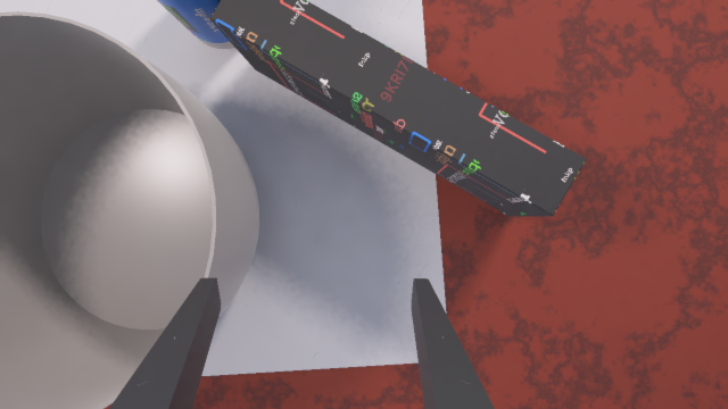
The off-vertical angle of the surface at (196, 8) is 0°.
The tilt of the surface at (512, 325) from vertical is 90°.
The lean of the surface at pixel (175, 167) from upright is 90°.
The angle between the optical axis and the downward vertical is 3°.
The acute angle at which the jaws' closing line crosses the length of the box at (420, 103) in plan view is 30°.
